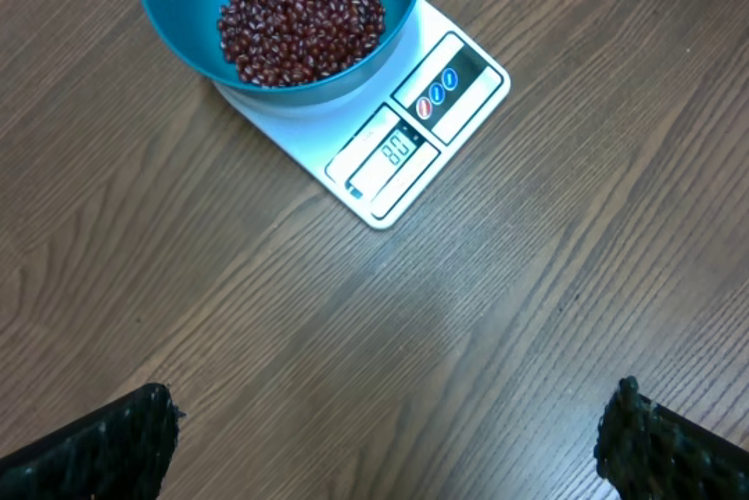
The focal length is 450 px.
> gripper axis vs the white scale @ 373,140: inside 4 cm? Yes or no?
yes
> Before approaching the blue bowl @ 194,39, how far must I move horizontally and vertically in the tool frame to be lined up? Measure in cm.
left 12.8 cm / up 6.8 cm
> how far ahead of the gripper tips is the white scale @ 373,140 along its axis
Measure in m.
0.254 m
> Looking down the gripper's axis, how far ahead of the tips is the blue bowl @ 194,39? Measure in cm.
24.3 cm
